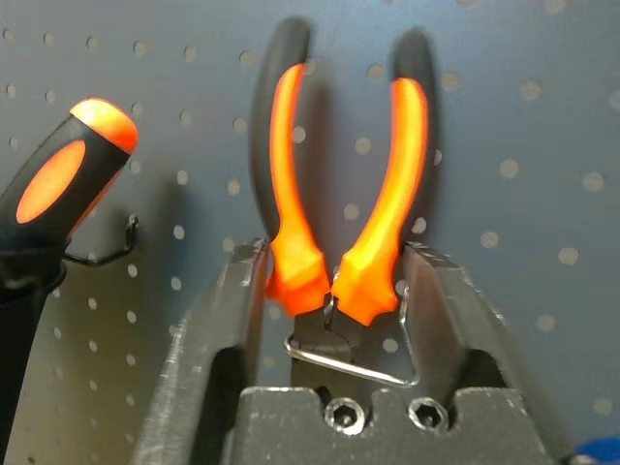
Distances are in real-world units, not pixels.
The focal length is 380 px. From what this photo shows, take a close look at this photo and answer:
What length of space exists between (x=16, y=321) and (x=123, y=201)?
77 mm

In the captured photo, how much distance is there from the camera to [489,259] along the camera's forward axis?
0.136 m

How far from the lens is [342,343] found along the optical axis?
0.475 ft

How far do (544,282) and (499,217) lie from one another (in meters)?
0.027

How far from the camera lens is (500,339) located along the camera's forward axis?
0.290 ft

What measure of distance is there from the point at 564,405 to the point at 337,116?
0.133m

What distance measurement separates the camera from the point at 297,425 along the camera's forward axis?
6.4 cm

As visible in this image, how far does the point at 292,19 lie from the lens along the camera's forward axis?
13.8cm

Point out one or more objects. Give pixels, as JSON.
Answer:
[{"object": "wire hook", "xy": [349, 363]}]

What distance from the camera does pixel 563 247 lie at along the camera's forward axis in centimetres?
12.8

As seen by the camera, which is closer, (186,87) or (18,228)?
(18,228)

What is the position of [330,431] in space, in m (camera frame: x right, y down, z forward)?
(0.004, 0.033, 0.063)

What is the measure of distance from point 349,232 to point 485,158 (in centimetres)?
5.5

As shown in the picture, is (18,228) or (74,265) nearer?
(18,228)

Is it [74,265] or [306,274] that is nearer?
[306,274]

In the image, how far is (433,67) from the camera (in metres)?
0.130

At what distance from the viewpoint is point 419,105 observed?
12.2 centimetres

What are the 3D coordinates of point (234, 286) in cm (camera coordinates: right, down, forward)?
(-1.9, 1.5, 10.4)
